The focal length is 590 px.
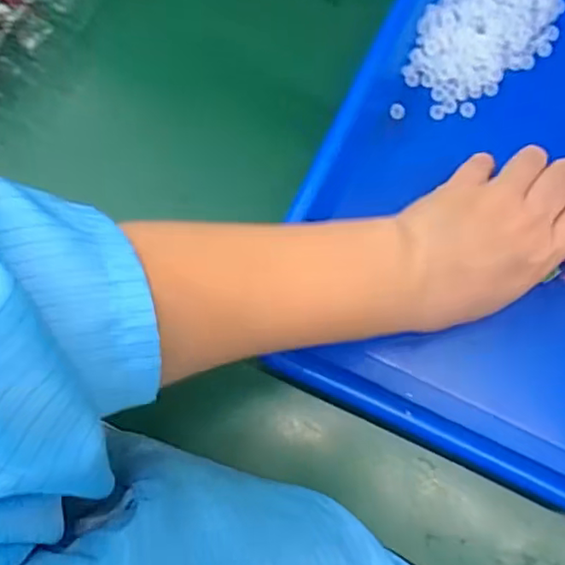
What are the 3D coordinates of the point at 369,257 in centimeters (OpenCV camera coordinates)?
(3.9, -0.7, 26.9)

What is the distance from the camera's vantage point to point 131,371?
0.692 ft

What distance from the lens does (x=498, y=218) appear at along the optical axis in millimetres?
299

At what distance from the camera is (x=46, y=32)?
40.5cm

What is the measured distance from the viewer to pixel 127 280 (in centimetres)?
21.3

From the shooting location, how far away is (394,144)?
0.387 metres

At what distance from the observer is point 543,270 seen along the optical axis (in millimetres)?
306

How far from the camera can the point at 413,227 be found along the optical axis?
0.928 feet

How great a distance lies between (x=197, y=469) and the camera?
26.1cm

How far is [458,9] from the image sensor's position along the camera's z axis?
397 mm

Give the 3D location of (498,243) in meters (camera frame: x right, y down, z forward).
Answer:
(0.106, -0.015, 0.293)

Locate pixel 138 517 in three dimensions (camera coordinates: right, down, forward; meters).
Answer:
(-0.049, 0.081, 0.192)
